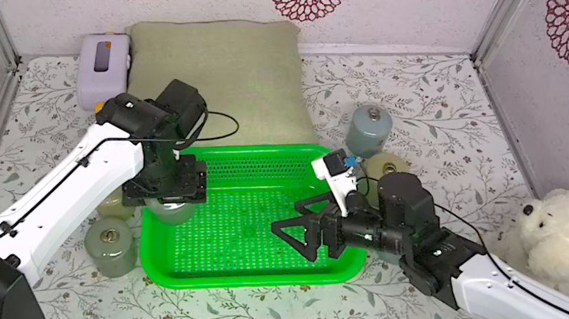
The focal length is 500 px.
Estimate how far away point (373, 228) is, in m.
0.70
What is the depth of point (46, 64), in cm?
123.1
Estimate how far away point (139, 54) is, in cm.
113.8
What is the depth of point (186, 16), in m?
1.20
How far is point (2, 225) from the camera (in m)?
0.46
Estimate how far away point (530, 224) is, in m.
0.78
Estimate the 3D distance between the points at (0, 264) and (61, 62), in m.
0.87
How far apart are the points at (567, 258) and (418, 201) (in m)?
0.29
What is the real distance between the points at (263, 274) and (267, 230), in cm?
8.6
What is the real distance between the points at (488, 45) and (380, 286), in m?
0.70
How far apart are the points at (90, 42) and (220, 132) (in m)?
0.40
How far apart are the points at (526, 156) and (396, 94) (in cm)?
31.4
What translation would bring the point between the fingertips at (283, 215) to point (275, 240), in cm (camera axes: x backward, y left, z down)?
-14.5, -0.1, 8.0
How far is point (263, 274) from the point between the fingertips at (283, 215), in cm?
16.7
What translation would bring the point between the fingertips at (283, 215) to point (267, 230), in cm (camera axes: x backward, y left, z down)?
-15.8, 1.2, 6.5
